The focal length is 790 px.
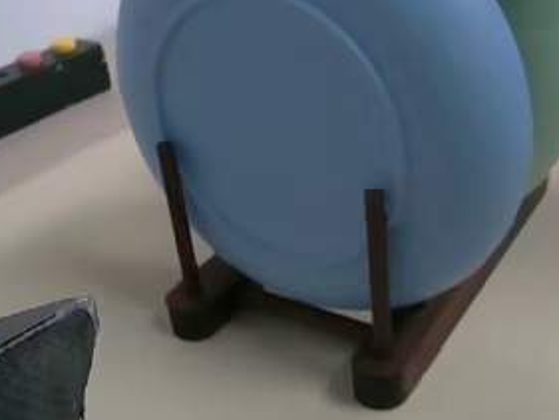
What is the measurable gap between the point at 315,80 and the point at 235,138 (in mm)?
52

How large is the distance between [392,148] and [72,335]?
0.20 metres

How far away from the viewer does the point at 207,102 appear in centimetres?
31.6

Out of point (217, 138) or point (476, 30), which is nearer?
point (476, 30)

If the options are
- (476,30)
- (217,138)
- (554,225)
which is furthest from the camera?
(554,225)

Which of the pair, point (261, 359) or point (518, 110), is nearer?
point (518, 110)

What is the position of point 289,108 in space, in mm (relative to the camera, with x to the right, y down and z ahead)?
(4, -37, 293)

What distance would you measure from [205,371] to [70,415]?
0.26 meters

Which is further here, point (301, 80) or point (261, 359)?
point (261, 359)

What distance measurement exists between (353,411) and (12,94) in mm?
430

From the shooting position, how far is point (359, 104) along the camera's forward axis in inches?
10.81

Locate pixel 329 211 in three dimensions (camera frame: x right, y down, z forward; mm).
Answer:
(20, 1, 311)

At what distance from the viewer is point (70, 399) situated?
0.09 m

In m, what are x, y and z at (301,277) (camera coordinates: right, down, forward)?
(0.010, 0.030, 0.344)

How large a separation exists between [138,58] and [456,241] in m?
0.15

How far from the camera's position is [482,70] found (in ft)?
0.85

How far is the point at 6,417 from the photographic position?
74mm

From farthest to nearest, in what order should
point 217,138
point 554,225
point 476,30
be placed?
1. point 554,225
2. point 217,138
3. point 476,30

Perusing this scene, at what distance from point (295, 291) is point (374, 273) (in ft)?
0.19

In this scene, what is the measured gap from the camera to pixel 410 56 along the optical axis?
10.15 inches

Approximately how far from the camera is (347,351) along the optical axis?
35.7cm

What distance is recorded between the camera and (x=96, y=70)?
27.20 inches

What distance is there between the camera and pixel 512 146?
0.901ft
